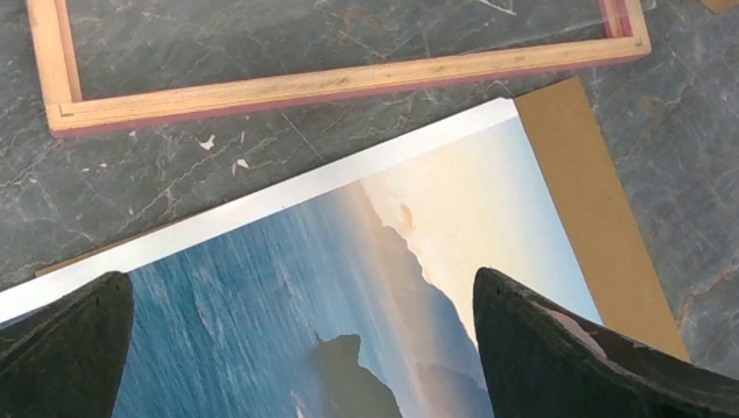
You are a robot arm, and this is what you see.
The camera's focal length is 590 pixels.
I want to know how far the spot at (341, 286) is from the camera.
1: 92.2 centimeters 2: 38.2 centimeters 3: 59.3 centimeters
2
What's the camera depth reading for the spot at (659, 112)?
1: 15.9 centimeters 2: 28.1 centimeters 3: 49.8 centimeters
3
the spot at (179, 379) or the spot at (297, 3) nearer to camera
1: the spot at (297, 3) 2: the spot at (179, 379)
2
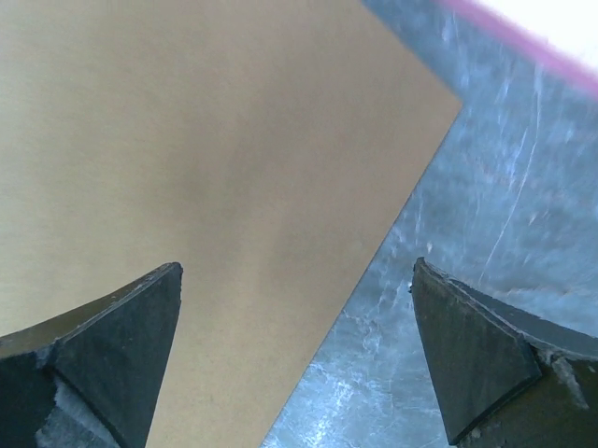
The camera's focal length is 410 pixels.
I want to know how far the spot at (576, 348) is from the camera.
1: 20.5 centimeters 2: 12.0 centimeters 3: 7.0 centimeters
3
What's the camera depth reading for the spot at (476, 278)?
1: 10.5 centimeters 2: 4.9 centimeters 3: 22.7 centimeters
3
the spot at (258, 373) or the spot at (50, 237) nearer to camera
1: the spot at (258, 373) 2: the spot at (50, 237)
2
